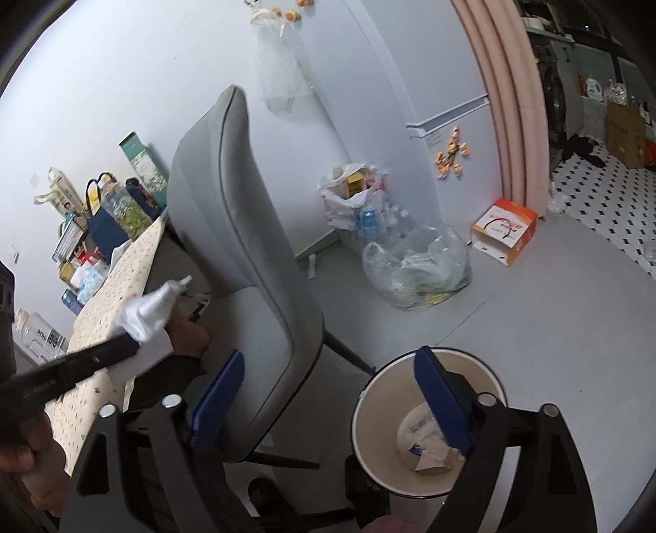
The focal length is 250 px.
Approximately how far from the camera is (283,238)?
1.325 ft

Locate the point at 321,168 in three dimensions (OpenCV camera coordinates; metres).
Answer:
(-0.033, -0.532, 1.105)

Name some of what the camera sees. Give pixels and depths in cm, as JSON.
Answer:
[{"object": "bin", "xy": [369, 410], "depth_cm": 38.1}, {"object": "mask", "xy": [148, 311], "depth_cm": 13.8}, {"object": "grey upholstered chair", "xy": [245, 245], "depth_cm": 32.9}, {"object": "orange-white box", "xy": [504, 229], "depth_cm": 79.0}]

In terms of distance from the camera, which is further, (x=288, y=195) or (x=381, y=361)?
(x=288, y=195)

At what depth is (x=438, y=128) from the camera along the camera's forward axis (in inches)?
23.81

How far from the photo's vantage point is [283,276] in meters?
0.39

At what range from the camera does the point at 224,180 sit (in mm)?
287

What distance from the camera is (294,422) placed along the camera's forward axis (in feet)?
2.69

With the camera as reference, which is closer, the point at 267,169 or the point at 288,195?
the point at 267,169

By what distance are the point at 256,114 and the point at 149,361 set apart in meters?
1.05

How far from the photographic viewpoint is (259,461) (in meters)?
0.45

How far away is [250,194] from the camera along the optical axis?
12.55 inches

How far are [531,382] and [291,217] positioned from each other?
1.20 metres

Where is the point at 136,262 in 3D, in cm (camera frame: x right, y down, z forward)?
(-37.2, -3.7, 38.6)

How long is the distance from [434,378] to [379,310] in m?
0.90

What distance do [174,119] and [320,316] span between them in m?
0.96

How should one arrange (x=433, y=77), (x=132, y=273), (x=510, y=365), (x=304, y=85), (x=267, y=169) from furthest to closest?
(x=267, y=169) > (x=304, y=85) > (x=510, y=365) > (x=433, y=77) > (x=132, y=273)

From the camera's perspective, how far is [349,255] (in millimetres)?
1257
